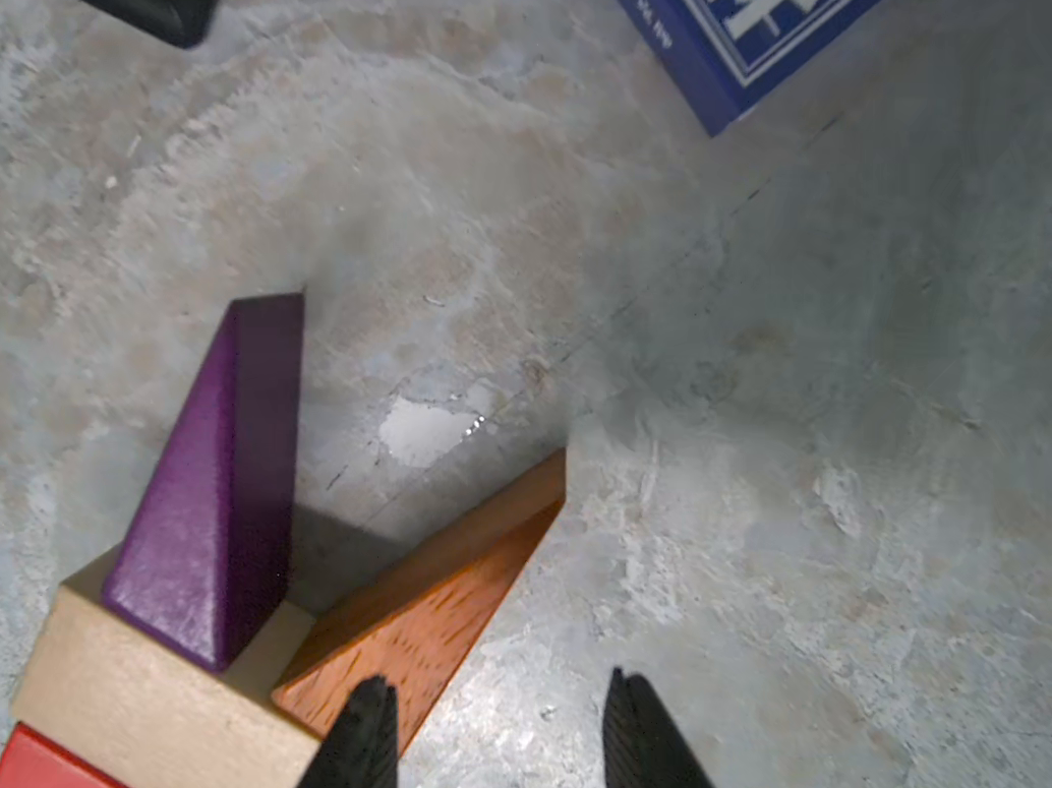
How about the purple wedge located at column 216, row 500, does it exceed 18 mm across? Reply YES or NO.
YES.
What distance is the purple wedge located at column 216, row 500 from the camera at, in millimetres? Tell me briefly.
Somewhere near 123 mm.
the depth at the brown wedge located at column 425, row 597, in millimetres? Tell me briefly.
122 mm.
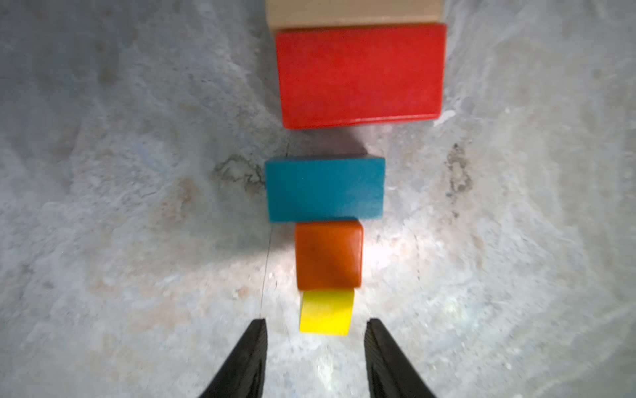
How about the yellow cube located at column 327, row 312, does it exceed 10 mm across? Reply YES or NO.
YES.
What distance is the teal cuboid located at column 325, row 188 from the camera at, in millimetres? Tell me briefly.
Somewhere near 94 mm.
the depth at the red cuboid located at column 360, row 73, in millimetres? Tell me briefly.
78 mm.
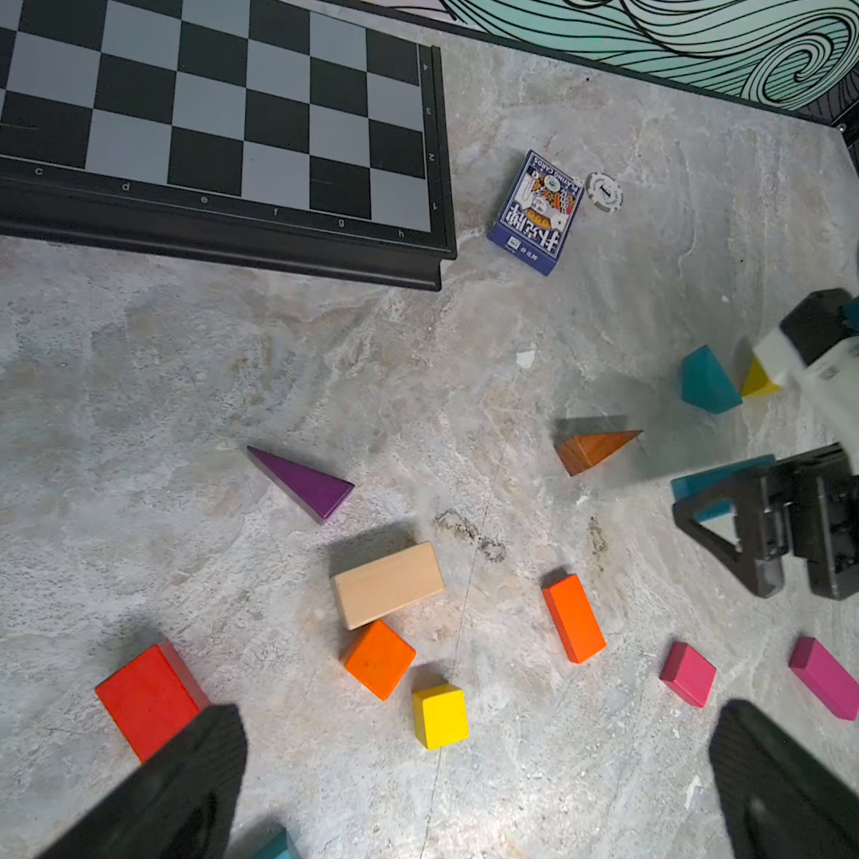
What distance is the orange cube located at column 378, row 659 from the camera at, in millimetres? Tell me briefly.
Somewhere near 268 mm.
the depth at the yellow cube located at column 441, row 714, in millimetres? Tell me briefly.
276 mm.
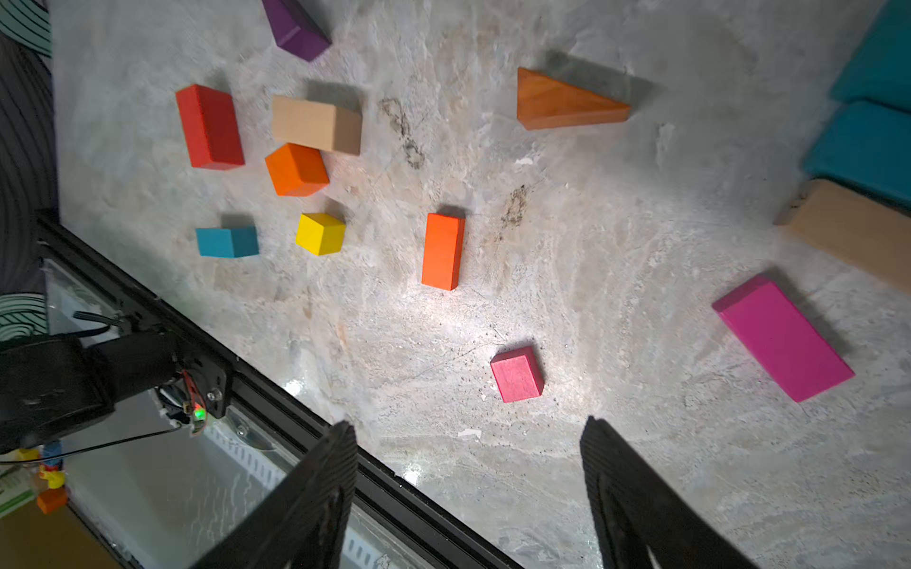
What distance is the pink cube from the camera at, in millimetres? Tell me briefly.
Somewhere near 226 mm.
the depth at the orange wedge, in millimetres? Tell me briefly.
180 mm.
